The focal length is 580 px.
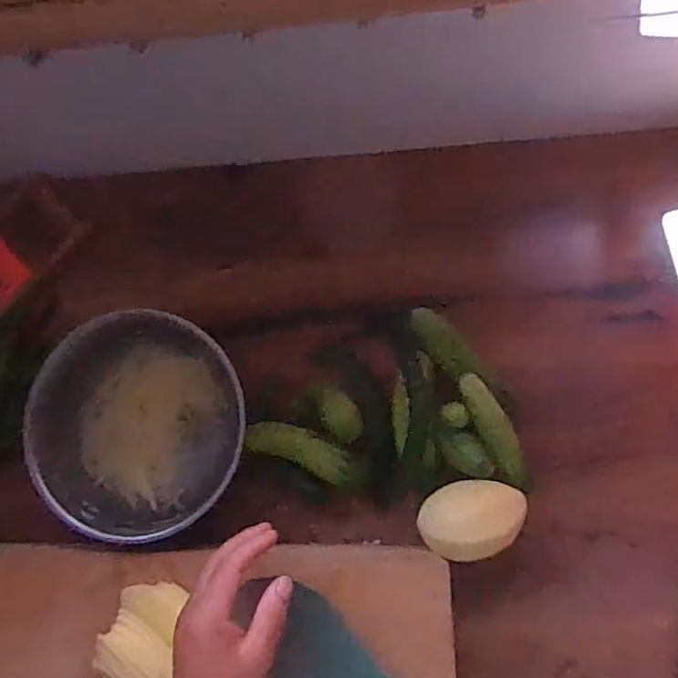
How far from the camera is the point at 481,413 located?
20.32 inches

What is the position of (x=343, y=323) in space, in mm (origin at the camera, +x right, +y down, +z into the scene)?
(5, -15, 572)

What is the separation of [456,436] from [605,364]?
168 mm

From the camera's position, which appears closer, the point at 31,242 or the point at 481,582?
the point at 481,582

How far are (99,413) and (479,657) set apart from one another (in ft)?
1.401

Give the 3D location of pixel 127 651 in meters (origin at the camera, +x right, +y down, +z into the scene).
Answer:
(-0.173, 0.256, 0.466)

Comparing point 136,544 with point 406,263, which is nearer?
point 136,544

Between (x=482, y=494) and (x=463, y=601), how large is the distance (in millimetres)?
129

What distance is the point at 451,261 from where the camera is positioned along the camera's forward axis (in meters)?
0.585

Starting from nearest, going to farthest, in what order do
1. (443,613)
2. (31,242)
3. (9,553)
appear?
(443,613) → (9,553) → (31,242)

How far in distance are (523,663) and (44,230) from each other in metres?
0.642

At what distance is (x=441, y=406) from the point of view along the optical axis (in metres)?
0.528

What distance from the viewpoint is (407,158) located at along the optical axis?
1.927 feet

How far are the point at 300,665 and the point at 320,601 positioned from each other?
0.179ft

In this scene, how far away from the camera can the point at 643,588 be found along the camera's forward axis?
519 millimetres

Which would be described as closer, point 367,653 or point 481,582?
point 367,653

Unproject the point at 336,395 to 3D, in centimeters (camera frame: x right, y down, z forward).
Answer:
(-0.2, 5.2, 53.3)

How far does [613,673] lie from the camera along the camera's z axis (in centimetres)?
50.7

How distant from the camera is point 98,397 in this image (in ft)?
1.842

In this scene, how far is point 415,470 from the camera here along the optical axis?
52.3 centimetres

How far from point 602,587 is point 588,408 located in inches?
6.48

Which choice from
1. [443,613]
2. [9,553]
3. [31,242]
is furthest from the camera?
[31,242]

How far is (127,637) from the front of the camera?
1.533 ft
